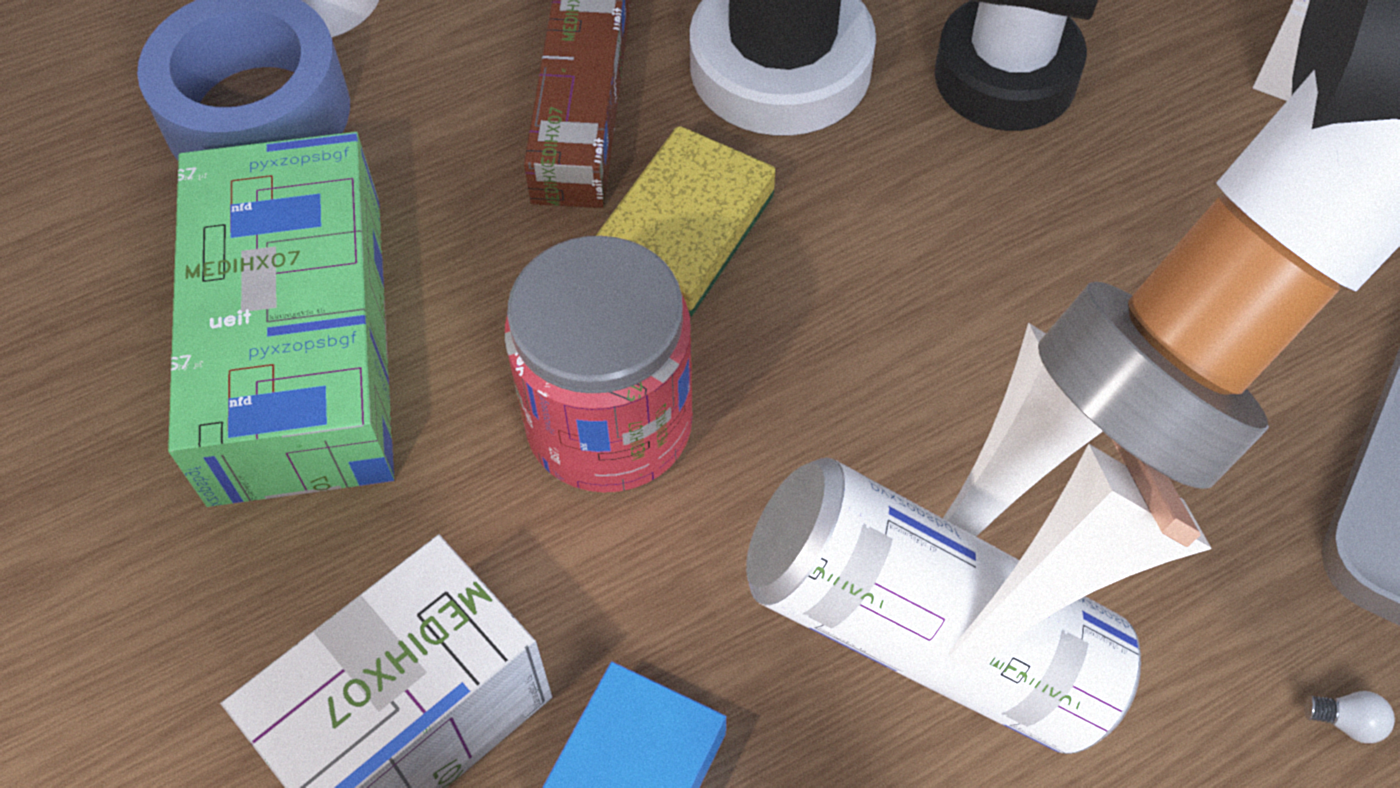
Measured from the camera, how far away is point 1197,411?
1.356 feet

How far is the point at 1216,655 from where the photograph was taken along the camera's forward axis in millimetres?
700

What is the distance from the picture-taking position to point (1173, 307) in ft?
1.385

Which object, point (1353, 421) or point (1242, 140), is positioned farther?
point (1242, 140)

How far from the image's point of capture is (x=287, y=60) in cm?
88.7

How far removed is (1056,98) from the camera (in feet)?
2.778

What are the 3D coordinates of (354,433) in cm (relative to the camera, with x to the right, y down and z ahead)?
(-16.9, 1.9, 70.2)

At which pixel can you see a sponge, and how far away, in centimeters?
(694, 208), 80.7 centimeters

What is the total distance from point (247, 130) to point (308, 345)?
166 millimetres

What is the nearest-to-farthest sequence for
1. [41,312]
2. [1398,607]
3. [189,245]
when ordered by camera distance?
[1398,607] < [189,245] < [41,312]

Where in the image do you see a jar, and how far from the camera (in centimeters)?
[601,362], 65.3 centimeters

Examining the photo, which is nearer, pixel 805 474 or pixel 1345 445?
pixel 805 474

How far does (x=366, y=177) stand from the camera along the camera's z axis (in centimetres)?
80.3

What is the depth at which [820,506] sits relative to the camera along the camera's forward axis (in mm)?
453

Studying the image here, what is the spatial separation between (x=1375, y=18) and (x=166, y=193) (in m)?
0.684

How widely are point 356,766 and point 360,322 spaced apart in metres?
0.232

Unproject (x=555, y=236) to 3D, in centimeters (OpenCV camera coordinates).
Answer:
(-8.3, -9.1, 83.0)

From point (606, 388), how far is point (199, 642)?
24.4 centimetres

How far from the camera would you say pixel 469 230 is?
83.2cm
